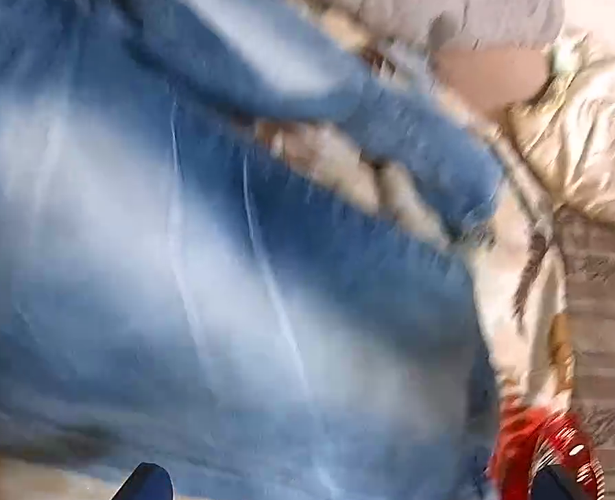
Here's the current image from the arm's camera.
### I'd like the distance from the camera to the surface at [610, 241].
The distance between the lens and the surface at [610, 241] is 57.0 centimetres.

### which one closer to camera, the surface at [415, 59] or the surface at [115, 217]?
In the comparison between the surface at [415, 59] and the surface at [115, 217], the closer to the camera is the surface at [115, 217].

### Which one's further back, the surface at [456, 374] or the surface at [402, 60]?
When the surface at [456, 374] and the surface at [402, 60] are compared by camera distance, the farther is the surface at [402, 60].

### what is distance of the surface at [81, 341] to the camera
The depth at the surface at [81, 341] is 13.8 centimetres.

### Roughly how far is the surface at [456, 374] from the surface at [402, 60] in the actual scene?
The distance from the surface at [456, 374] to the surface at [402, 60] is 40.1 centimetres.

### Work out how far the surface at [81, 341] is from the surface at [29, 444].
A straight line from the surface at [81, 341] to the surface at [29, 444] would be 4.3 centimetres long.

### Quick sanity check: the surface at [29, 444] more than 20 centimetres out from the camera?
No

